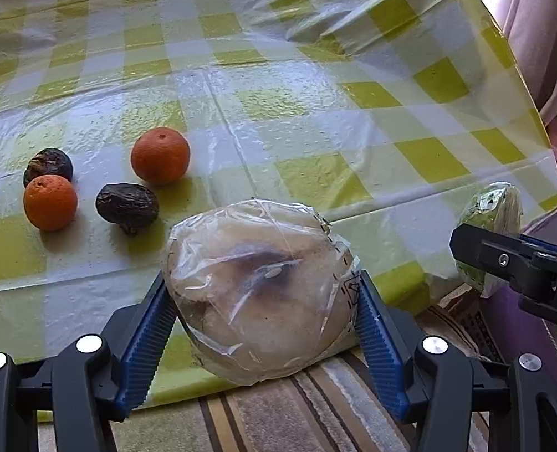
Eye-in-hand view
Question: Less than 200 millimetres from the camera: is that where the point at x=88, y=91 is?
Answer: no

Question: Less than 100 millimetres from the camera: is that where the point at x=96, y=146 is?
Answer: no

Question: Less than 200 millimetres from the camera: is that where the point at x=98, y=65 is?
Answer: no

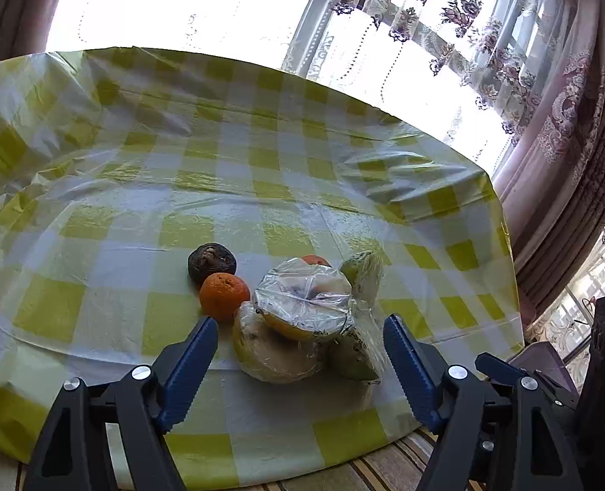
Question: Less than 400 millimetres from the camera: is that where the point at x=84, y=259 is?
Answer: yes

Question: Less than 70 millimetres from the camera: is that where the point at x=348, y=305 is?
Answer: no

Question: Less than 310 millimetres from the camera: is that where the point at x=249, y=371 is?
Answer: yes

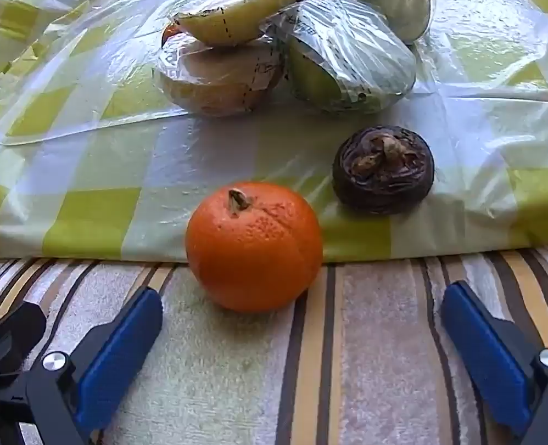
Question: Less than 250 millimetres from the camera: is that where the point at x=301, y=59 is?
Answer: yes

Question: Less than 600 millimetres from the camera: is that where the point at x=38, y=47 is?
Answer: yes

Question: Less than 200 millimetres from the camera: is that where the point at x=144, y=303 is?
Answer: yes

